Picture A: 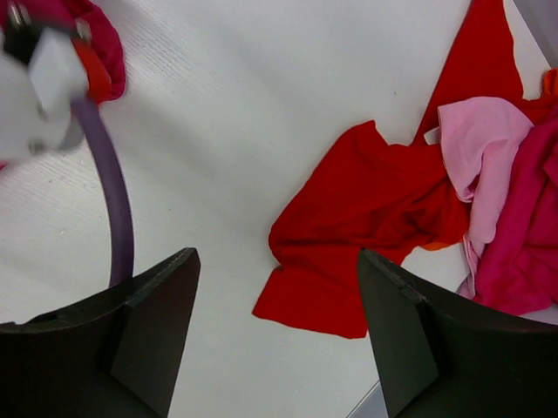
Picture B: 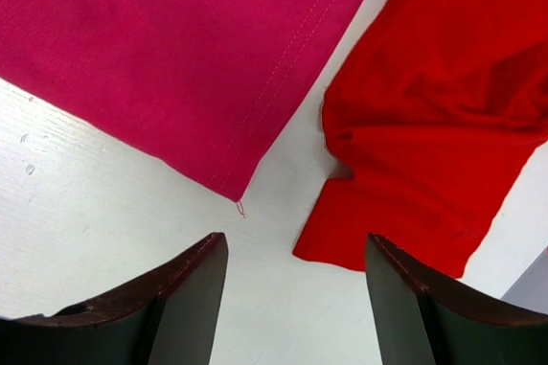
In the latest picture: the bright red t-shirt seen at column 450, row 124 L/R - Right
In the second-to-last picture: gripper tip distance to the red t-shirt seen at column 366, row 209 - 23.2cm
